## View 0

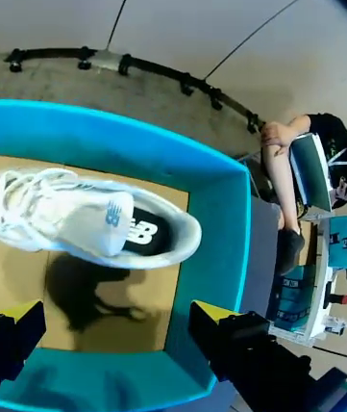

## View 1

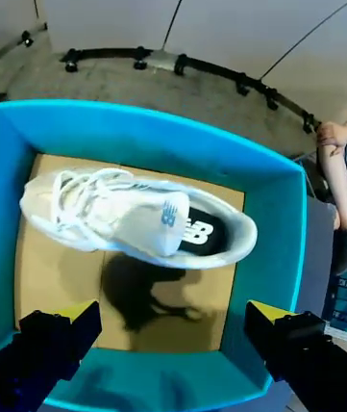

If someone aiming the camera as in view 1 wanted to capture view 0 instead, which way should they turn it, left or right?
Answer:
right
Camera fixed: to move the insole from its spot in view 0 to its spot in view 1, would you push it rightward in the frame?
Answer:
yes
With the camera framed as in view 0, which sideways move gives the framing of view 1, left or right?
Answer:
left
